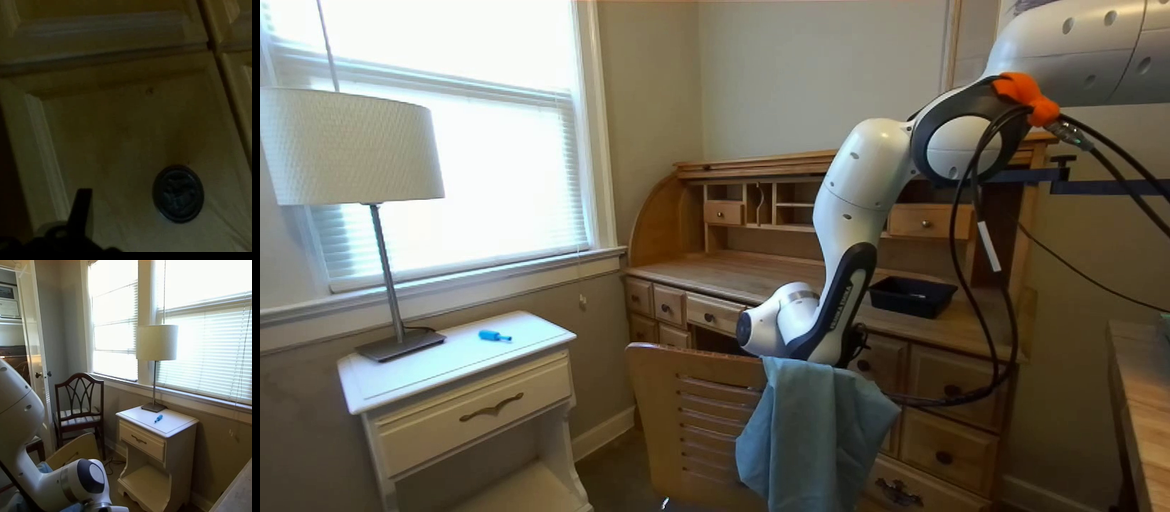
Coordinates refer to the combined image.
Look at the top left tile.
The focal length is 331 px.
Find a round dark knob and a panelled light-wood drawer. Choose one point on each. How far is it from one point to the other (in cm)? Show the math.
Round dark knob: at (178, 194), depth ≈ 17.3 cm
Panelled light-wood drawer: at (109, 148), depth ≈ 18.3 cm
Gap in the image plane ≈ 4.4 cm
Depth gap = 18.3 − 17.3 = 1.0 cm
Straight-line distance = √(gap in the image plane² + depth gap²) = √(4.4² + 1.0²) = 4.5 cm
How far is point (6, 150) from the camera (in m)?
0.163
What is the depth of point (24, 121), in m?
0.168
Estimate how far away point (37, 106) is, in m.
0.172
